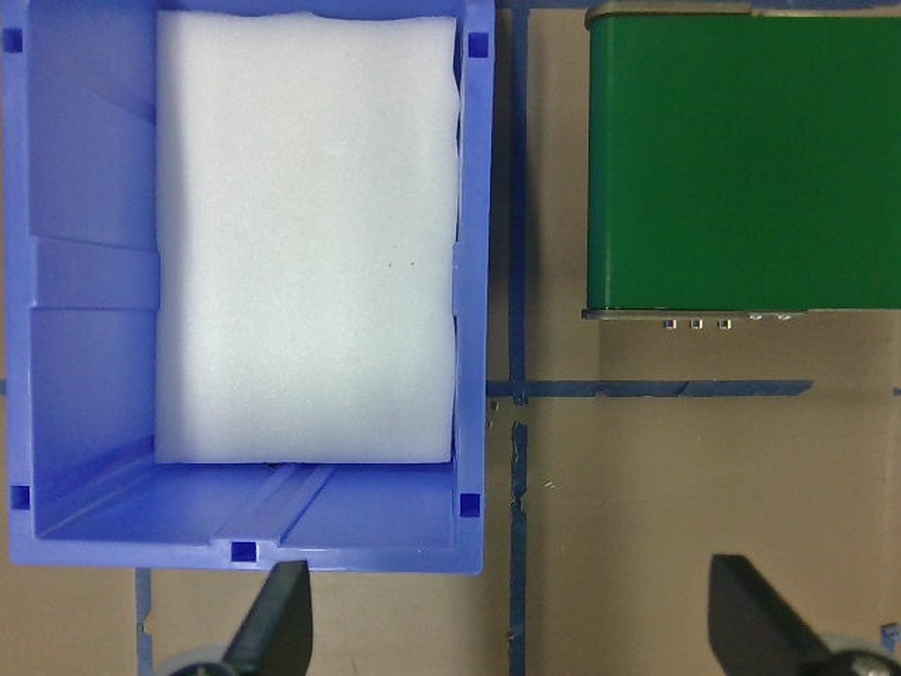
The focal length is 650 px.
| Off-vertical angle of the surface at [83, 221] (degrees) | 2 |
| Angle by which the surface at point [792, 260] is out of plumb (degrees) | 88 |
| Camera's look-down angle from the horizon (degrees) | 87 |
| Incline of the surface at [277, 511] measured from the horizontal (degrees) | 88 |
